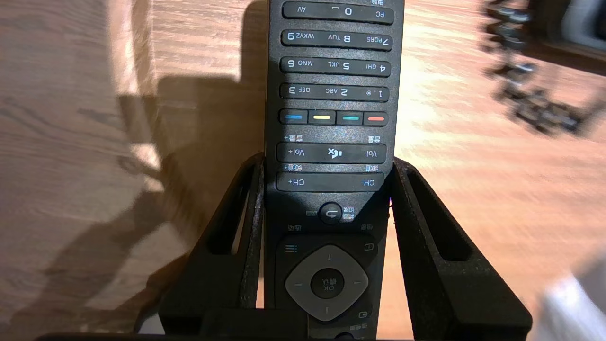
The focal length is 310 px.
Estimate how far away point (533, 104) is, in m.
0.204
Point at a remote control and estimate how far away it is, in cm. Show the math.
Position in the image: (335, 38)
Edges: (266, 166), (390, 170)
Size in the image = √((390 - 266)² + (170 - 166)²) = 124 px
Actual size ≈ 4.2 cm
Depth = focal length · actual size / size in the image = 310 · 4.2 / 124 = 10.5 cm
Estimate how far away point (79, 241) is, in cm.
17.6
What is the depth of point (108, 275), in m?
0.182
